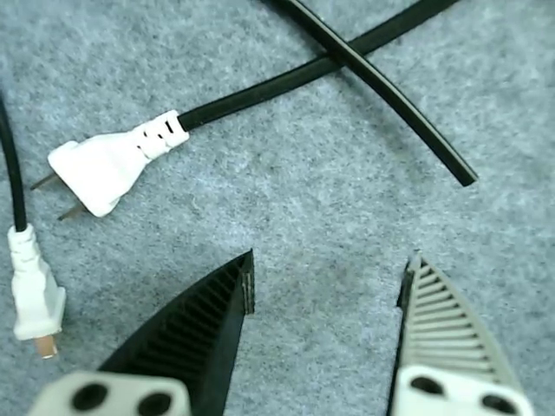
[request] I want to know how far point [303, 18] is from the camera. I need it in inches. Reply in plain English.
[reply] 4.0 in.
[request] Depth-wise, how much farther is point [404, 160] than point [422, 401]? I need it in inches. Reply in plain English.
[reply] Just about 2.1 in.
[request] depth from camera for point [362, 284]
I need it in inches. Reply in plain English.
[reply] Depth: 5.9 in.
